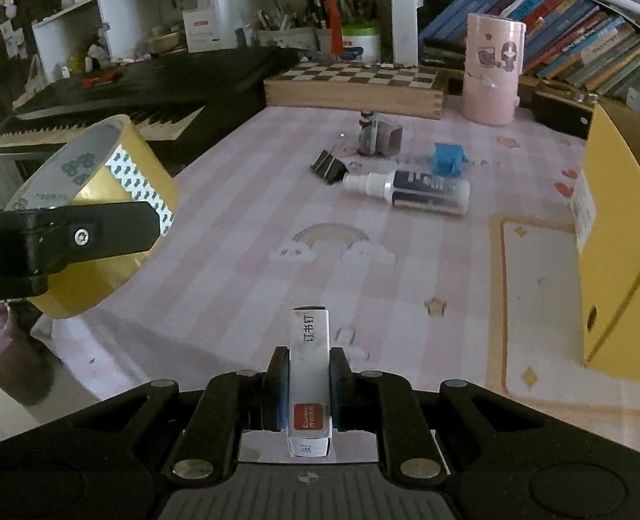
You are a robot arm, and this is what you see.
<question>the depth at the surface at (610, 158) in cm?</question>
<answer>23.0 cm</answer>
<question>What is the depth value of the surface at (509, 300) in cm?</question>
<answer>26.3 cm</answer>
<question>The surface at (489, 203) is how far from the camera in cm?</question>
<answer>35.7 cm</answer>
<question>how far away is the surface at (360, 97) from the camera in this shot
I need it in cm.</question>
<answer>54.3 cm</answer>
